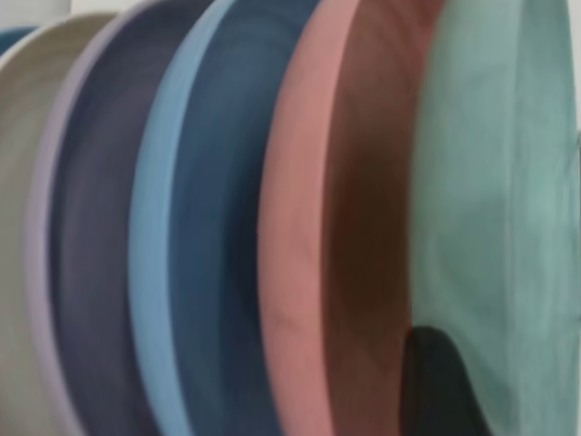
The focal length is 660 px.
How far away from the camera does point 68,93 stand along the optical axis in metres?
0.193

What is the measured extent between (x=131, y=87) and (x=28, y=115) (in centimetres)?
4.9

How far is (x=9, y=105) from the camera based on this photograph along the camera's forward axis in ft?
0.765

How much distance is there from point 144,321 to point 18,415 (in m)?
0.096

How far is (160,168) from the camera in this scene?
0.170 meters

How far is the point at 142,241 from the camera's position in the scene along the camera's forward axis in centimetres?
17.1

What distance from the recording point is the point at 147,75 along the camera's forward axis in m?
0.226

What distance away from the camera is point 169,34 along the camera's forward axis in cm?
23.2

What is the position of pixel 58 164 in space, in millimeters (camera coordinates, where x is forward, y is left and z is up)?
(188, 65, 15)

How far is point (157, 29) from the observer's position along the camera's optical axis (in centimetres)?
22.6

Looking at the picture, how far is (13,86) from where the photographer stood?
9.19 inches

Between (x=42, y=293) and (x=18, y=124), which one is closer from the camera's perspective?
(x=42, y=293)

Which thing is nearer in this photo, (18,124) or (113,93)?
(113,93)

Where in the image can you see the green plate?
(489, 207)

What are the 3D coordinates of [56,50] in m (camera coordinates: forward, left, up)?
(0.247, 0.087, 0.062)

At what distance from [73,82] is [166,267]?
67 millimetres

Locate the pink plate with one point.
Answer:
(351,239)

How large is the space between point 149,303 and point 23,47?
0.387 feet
